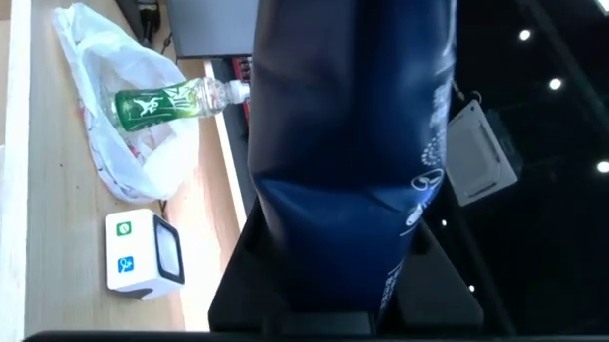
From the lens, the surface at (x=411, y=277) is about 7 cm away.
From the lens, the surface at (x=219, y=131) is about 78 cm away.
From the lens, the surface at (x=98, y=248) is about 38 cm away.
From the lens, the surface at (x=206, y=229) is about 78 cm away.
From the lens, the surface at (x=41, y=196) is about 30 cm away.
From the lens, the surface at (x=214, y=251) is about 76 cm away.
